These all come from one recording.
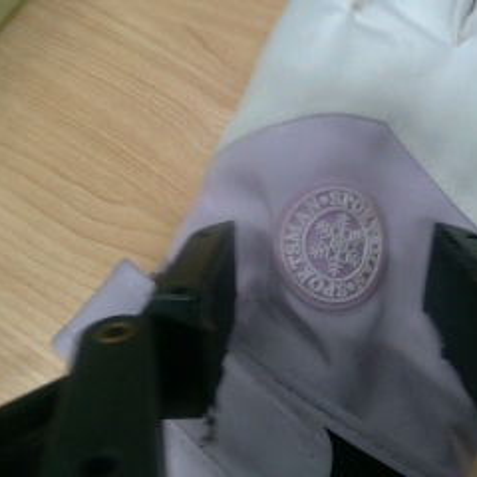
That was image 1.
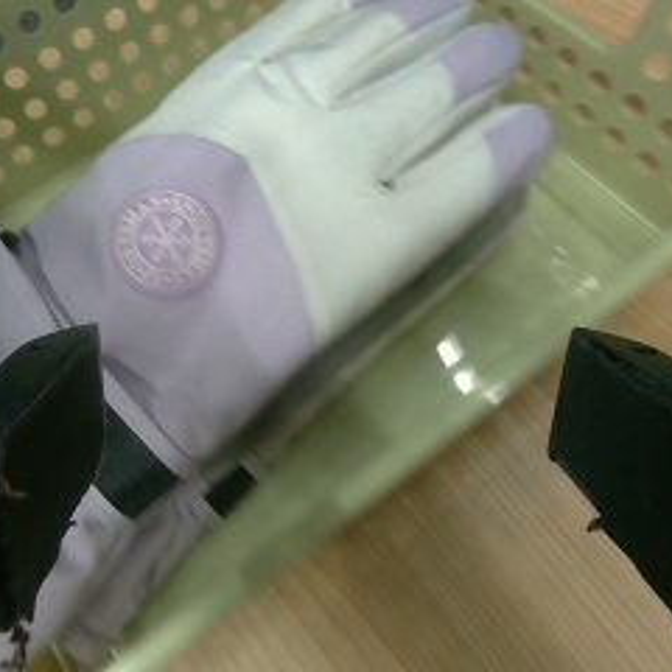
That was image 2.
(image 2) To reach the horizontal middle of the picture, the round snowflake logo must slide right.
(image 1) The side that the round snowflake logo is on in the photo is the right.
